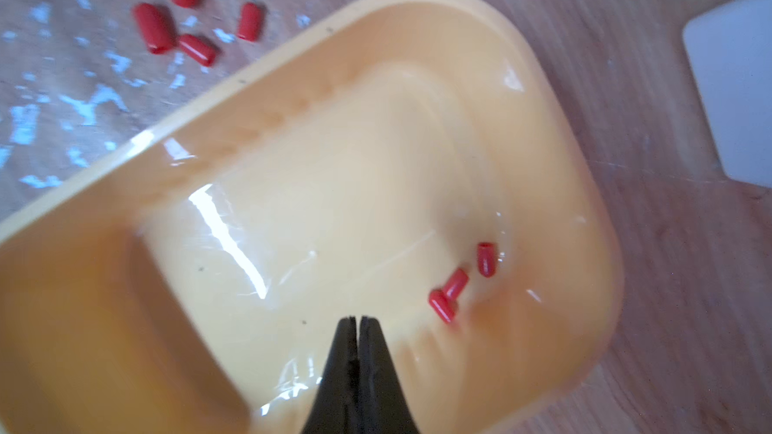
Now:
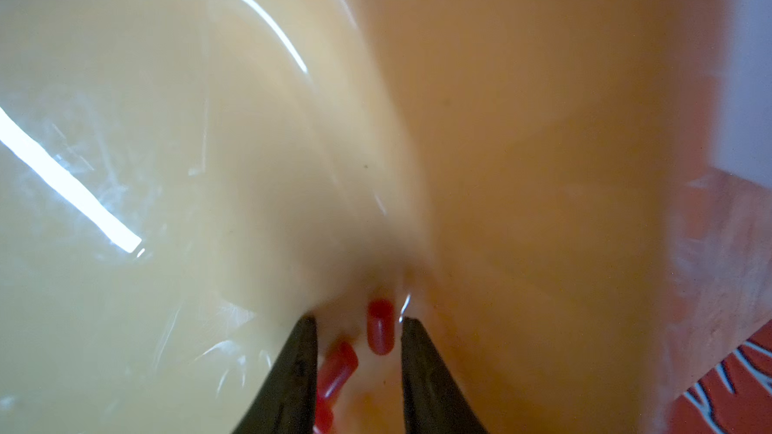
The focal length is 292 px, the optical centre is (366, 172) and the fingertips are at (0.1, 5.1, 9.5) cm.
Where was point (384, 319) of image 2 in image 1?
[488, 254]
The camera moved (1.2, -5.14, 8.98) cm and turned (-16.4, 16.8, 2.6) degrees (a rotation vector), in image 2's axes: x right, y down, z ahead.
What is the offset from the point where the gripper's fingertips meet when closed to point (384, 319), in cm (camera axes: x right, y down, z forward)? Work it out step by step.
Match in image 1: (488, 254)
Lens distortion: small
Without the rotation = (488, 254) rotated by (16.4, -16.8, -2.6) degrees = (395, 162)
Parallax in y = 162 - 319 = -157 px
Pixels from centre = 162 - 172 = -10 px
Depth = (focal length × move down - pixels from centre × move ahead) / parallax = (292 × (-5.14) - (-10) × 8.98) / (-157) = (-1500.88 - (-89.8)) / (-157) = -1411.08 / (-157) = 9.0 cm
Right of the camera ≈ 0.6 cm
Down from the camera ≈ 4.2 cm
From the fingertips = (right, down, depth) - fingertips = (0.6, 4.2, 9.0) - (0.1, 5.1, 9.5) = (0.5, -0.9, -0.5) cm
Between the fingers? yes
